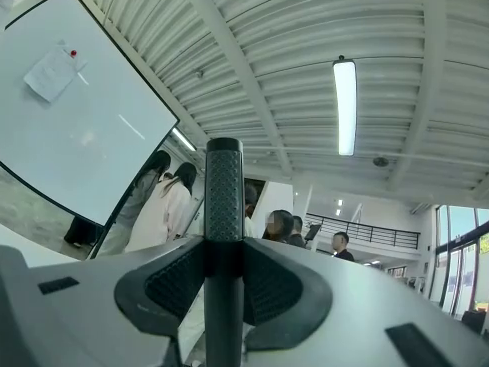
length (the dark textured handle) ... 7.0 centimeters
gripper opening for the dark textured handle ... 2.6 centimeters
